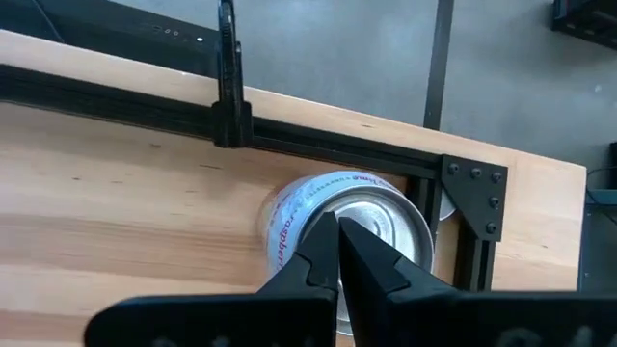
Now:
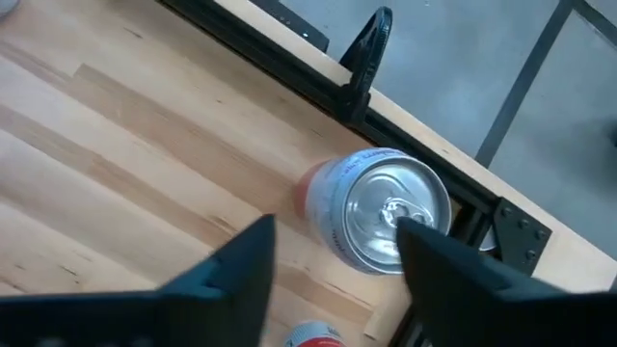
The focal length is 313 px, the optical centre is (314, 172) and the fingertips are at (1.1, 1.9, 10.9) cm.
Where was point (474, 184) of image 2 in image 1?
[409, 152]
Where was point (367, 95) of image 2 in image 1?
[245, 105]
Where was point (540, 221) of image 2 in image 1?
[491, 162]
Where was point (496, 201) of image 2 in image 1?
[439, 161]
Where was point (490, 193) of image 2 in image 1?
[429, 154]
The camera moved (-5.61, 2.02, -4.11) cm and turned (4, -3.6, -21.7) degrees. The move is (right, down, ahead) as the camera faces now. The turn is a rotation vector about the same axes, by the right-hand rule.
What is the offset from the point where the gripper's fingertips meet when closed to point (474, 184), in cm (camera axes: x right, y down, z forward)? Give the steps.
Same point in image 1: (409, 152)
Lens distortion: small
Without the rotation = (409, 152) rotated by (-4, 3.6, 21.7) degrees = (427, 214)
Disparity in x = 427 - 474 = -47 px
Pixels from centre = 427 - 314 = 113 px
Depth = (focal length * move right - pixels from centre * move ahead) / disparity = (313 * (-5.61) - 113 * (-4.11)) / (-47) = (-1755.93 - (-464.43)) / (-47) = -1291.5 / (-47) = 27.5 cm
Right of the camera = (x - centre x) * depth / focal length = (474 - 314) * 27.5 / 313 = 14.1 cm
Down from the camera = (y - centre y) * depth / focal length = (184 - 172) * 27.5 / 313 = 1.1 cm
From the fingertips = (right, down, depth) - fingertips = (14.1, 1.1, 27.5) - (1.1, 1.9, 10.9) = (13.0, -0.8, 16.6) cm
Between the fingers? no
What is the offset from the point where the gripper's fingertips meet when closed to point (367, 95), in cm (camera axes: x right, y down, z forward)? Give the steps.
Same point in image 1: (245, 105)
Lens distortion: small
Without the rotation = (245, 105) rotated by (-4, 3.6, 21.7) degrees = (291, 111)
Disparity in x = 291 - 367 = -76 px
Pixels from centre = 291 - 314 = -23 px
Depth = (focal length * move right - pixels from centre * move ahead) / disparity = (313 * (-5.61) - (-23) * (-4.11)) / (-76) = (-1755.93 - 94.53) / (-76) = -1850.46 / (-76) = 24.3 cm
Right of the camera = (x - centre x) * depth / focal length = (367 - 314) * 24.3 / 313 = 4.1 cm
Down from the camera = (y - centre y) * depth / focal length = (95 - 172) * 24.3 / 313 = -6.0 cm
From the fingertips = (right, down, depth) - fingertips = (4.1, -6.0, 24.3) - (1.1, 1.9, 10.9) = (3.0, -7.9, 13.4) cm
Between the fingers? no
